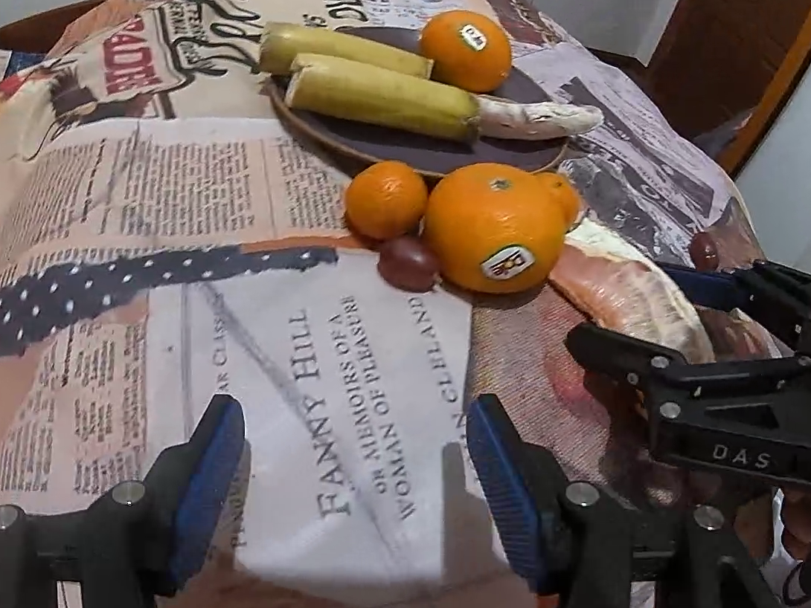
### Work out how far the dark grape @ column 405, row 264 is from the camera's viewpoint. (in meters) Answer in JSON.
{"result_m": 0.19}

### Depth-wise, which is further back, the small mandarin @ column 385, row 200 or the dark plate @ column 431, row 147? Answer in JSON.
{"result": "dark plate"}

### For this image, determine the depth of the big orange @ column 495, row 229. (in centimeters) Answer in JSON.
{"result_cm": 17}

